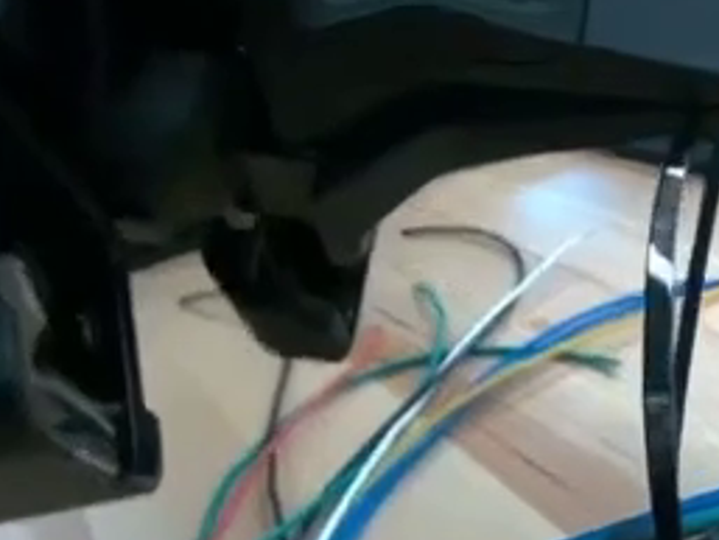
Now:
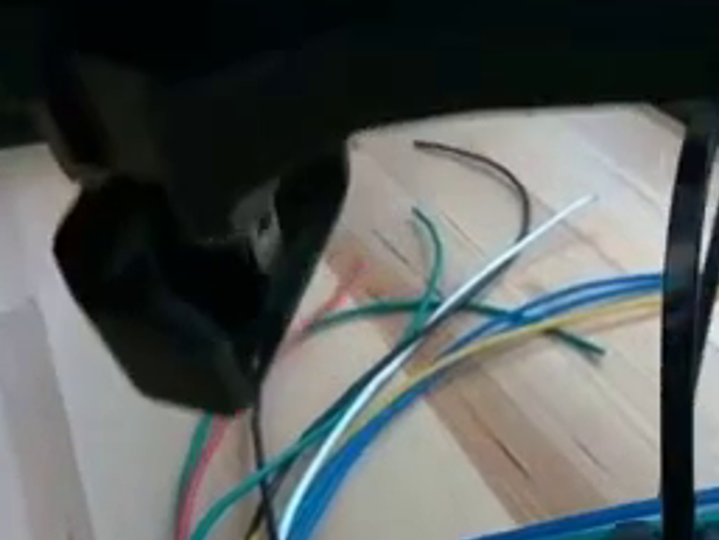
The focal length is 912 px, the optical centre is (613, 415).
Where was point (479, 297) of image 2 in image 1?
[487, 342]
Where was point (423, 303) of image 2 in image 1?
[432, 357]
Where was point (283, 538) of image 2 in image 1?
out of view
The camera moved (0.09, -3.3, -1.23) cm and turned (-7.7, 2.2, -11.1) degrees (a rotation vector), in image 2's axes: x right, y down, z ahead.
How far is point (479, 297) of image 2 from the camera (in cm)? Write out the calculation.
Same point in image 1: (487, 342)
Lens distortion: small
With the camera's turn undone = (487, 342) rotated by (7.7, -2.2, 11.1) degrees = (477, 189)
Parallax in y = 189 − 297 = -108 px
Pixels from centre = 189 − 415 = -226 px
Depth = (focal length × move down − pixels from centre × move ahead) / parallax = (912 × (-3.3) − (-226) × (-1.23)) / (-108) = (-3009.6 − 277.98) / (-108) = -3287.58 / (-108) = 30.4 cm
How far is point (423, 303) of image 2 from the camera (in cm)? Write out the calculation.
Same point in image 1: (432, 357)
Lens distortion: small
With the camera's turn undone = (432, 357) rotated by (7.7, -2.2, 11.1) degrees = (418, 193)
Parallax in y = 193 − 303 = -110 px
Pixels from centre = 193 − 415 = -222 px
Depth = (focal length × move down − pixels from centre × move ahead) / parallax = (912 × (-3.3) − (-222) × (-1.23)) / (-110) = (-3009.6 − 273.06) / (-110) = -3282.66 / (-110) = 29.8 cm
